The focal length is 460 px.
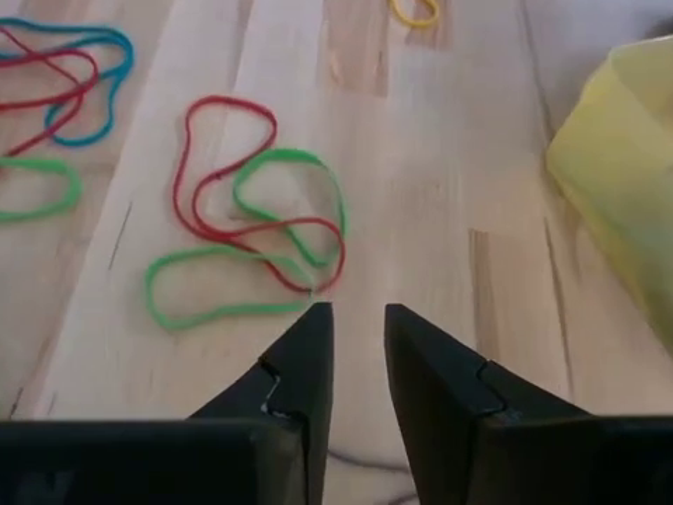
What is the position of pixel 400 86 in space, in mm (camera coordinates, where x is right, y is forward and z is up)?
(37, 270, 98)

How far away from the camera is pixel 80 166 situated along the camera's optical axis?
21.2 cm

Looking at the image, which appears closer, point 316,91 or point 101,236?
point 101,236

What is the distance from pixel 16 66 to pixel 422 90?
221 mm

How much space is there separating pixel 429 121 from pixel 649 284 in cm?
13.9

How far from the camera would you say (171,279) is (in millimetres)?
197

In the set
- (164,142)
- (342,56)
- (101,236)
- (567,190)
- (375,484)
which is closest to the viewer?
(375,484)

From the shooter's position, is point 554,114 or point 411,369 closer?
point 411,369

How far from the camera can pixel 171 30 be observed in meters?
0.258

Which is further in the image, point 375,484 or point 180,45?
point 180,45

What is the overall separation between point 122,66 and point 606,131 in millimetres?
246

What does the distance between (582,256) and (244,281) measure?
174 mm

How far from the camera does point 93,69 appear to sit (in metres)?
0.236

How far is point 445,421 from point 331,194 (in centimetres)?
16.8

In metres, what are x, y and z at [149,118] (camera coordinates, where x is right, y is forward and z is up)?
(-0.096, 0.230, 0.069)

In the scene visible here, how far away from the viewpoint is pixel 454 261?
0.741ft

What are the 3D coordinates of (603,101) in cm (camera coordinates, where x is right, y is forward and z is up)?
(12.4, 21.2, 7.0)

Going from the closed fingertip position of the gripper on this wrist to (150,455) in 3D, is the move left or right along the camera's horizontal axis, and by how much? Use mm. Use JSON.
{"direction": "left", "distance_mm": 22}

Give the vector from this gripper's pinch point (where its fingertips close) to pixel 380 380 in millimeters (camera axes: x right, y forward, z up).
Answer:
(11, 85, -37)

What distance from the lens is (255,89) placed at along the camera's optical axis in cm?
25.0

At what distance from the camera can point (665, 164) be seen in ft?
0.635

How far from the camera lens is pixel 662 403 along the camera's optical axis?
0.213m

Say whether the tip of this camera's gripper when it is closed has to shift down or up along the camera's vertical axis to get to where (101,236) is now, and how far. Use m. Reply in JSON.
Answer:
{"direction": "up", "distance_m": 0.025}

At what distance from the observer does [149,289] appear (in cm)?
19.3

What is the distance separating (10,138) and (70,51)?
0.196 feet

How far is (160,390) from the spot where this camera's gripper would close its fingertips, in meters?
0.109

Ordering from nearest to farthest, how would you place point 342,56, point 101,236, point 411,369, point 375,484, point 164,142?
point 411,369
point 375,484
point 101,236
point 164,142
point 342,56
